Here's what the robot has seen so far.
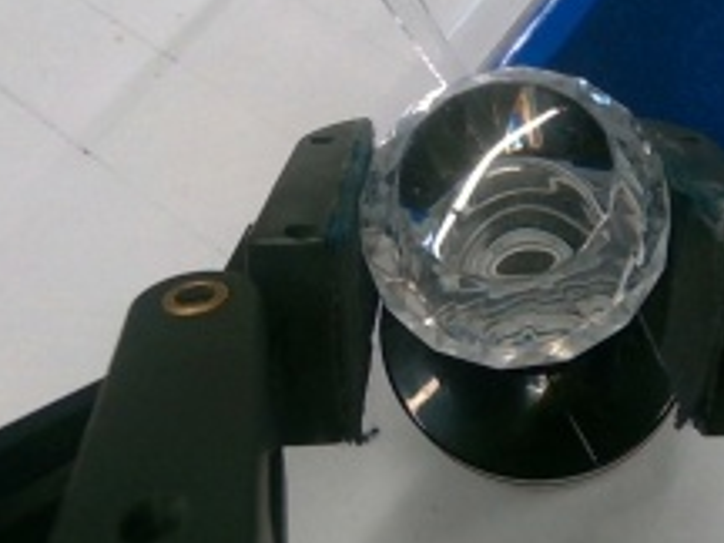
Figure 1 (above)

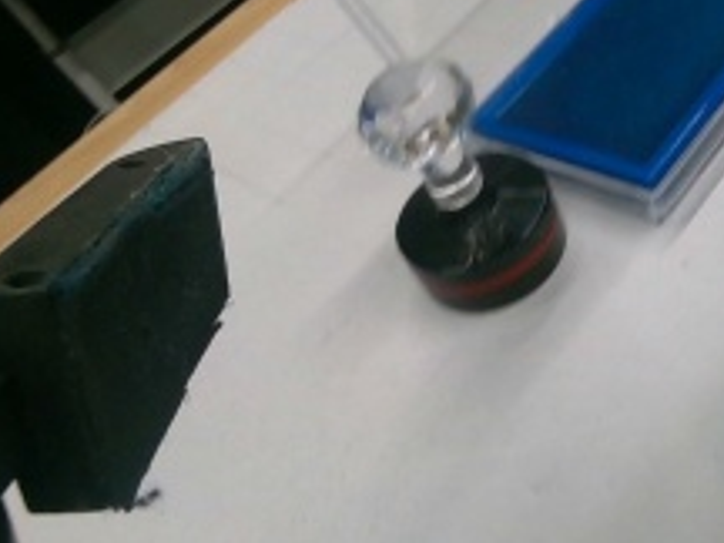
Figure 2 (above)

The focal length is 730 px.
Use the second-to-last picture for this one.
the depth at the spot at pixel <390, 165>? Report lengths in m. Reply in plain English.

Approximately 0.100 meters.

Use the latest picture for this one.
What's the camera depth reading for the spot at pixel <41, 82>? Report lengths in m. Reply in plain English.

Roughly 1.606 meters from the viewpoint.

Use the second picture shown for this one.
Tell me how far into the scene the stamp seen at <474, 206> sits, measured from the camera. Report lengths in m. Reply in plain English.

About 0.224 meters from the camera.

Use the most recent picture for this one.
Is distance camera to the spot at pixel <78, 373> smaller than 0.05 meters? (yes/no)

No

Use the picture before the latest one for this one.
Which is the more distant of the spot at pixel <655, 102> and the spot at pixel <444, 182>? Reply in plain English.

Farther: the spot at pixel <655, 102>

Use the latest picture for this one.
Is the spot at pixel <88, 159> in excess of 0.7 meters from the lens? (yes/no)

No

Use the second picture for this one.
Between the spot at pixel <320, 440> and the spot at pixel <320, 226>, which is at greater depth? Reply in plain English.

That's the spot at pixel <320, 226>.

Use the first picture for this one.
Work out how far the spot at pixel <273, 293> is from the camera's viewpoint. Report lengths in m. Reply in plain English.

0.084 meters from the camera.

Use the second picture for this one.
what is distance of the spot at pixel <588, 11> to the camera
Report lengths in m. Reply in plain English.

The camera is 0.276 meters from the spot at pixel <588, 11>.

